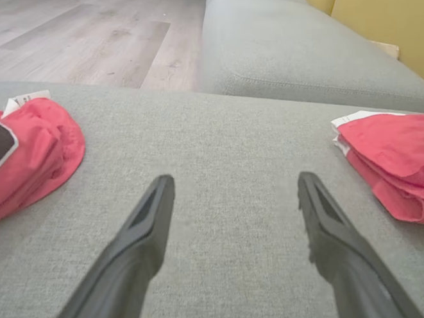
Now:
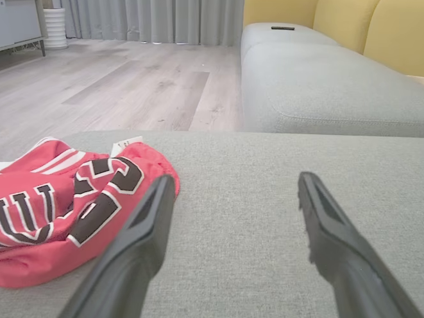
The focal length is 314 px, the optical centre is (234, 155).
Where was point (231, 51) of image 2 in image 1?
[197, 2]
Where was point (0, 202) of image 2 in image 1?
out of view
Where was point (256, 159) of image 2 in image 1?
[187, 125]
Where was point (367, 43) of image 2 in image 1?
[336, 3]
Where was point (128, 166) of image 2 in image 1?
out of view
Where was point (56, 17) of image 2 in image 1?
out of view
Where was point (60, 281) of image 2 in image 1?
out of view
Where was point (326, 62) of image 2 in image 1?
[289, 20]
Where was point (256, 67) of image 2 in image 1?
[215, 19]
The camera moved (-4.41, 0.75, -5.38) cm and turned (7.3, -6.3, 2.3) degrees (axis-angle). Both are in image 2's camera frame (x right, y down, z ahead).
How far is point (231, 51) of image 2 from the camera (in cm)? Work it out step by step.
In image 1: (197, 2)
Lens distortion: small
With the camera's turn undone = (197, 2) rotated by (-7.3, 6.3, -2.3) degrees = (228, 51)
Disparity in x = 228 − 231 = -3 px, too small to triangulate
Estimated depth ≈ 344.9 cm
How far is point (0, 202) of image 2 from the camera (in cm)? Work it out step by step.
In image 1: out of view, so can't triangulate
Estimated depth ≈ 23.0 cm
